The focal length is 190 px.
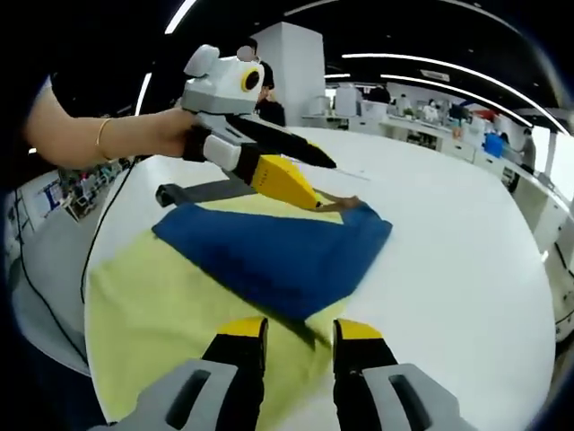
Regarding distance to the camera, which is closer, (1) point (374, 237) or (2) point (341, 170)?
(1) point (374, 237)

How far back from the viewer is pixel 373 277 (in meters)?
0.180

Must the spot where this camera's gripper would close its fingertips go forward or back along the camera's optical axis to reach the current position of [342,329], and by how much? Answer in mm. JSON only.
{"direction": "back", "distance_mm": 37}

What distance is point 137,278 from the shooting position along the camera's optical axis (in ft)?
0.600

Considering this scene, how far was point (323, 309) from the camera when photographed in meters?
0.149

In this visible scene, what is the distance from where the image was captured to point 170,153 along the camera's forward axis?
163mm

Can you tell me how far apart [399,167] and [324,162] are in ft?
1.136

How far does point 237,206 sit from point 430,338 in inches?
12.43

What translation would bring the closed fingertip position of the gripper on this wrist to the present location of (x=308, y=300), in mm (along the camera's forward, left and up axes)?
(32, 2, -6)

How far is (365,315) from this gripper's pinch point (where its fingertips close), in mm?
55

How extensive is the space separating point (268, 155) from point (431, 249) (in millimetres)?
223

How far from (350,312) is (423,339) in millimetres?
74

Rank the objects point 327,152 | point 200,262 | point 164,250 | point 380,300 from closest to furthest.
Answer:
1. point 380,300
2. point 200,262
3. point 164,250
4. point 327,152

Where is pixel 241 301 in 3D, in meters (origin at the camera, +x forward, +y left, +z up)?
(0.165, 0.052, -0.066)

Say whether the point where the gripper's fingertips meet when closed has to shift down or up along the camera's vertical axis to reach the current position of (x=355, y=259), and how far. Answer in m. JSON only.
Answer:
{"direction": "up", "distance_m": 0.025}

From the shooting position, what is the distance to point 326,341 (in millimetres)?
128

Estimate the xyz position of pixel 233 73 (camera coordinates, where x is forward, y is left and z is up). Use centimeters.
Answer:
(11.4, 5.4, 13.5)

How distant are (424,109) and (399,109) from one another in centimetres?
79.0

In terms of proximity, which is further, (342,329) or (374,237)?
(374,237)

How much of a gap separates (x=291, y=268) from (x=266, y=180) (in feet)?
0.356

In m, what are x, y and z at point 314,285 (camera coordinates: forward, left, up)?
(0.172, -0.016, -0.050)

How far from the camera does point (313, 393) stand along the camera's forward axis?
0.317ft

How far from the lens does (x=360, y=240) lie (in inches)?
8.36

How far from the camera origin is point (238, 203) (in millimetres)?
313

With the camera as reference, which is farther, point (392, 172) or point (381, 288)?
point (392, 172)

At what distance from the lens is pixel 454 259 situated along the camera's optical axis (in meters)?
0.181

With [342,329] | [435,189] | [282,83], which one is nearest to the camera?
[342,329]
